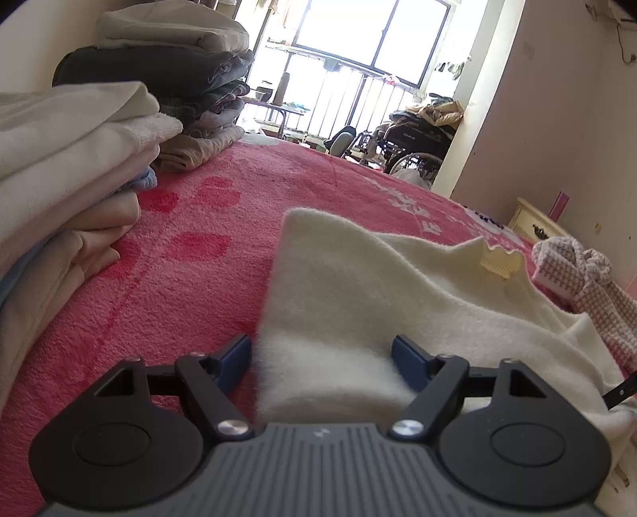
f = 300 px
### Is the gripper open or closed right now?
The gripper is open, with its two fingers spread apart.

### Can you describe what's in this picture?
A black gripper is in front of a cream fuzzy garment on a pink blanket, with stacks of folded clothes to the left and a bright balcony in the background.

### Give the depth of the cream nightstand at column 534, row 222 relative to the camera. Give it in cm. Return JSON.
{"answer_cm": 123.7}

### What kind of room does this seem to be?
A bedroom with a balcony

